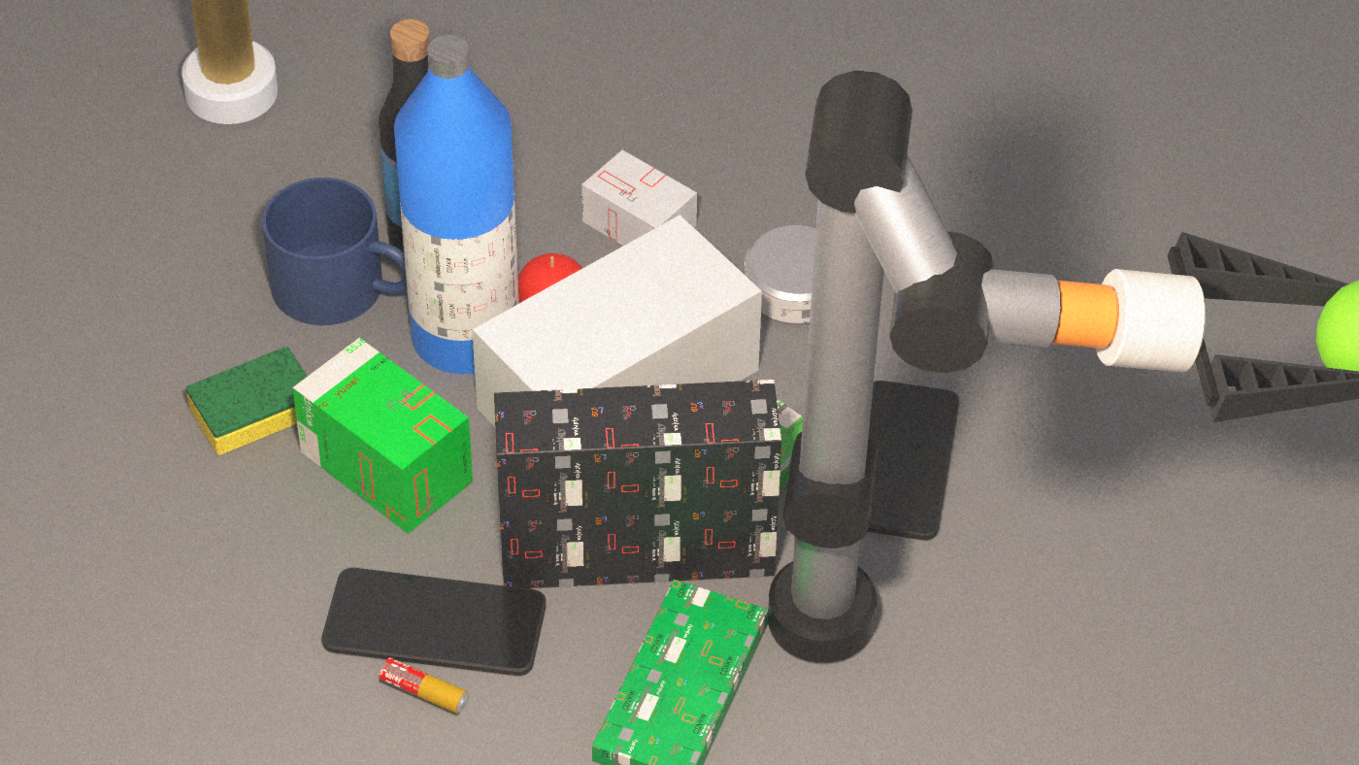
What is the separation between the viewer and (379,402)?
93.29 inches

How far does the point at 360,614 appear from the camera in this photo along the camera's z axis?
91.55 inches

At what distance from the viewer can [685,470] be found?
7.414 feet

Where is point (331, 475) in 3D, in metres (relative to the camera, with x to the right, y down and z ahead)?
(-0.270, 0.072, 2.422)

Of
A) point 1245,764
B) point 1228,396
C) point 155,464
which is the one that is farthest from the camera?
point 155,464

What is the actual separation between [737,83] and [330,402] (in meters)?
0.544

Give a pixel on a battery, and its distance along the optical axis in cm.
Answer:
[423, 685], 227.2 cm

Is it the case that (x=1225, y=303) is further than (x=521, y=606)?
Yes

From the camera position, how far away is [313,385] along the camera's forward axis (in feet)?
7.808

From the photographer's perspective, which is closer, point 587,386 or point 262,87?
point 587,386

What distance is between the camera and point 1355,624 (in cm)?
233.8

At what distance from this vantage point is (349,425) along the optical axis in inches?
92.68

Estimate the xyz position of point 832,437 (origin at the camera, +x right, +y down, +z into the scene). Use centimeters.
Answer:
(10.5, 3.8, 213.7)

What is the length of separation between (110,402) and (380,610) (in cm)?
30.9

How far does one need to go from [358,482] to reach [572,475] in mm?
220

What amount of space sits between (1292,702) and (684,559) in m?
0.460

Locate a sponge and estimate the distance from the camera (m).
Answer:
(247, 400), 2.437 m

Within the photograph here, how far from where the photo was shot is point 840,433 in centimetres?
213.4

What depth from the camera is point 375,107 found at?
8.839ft
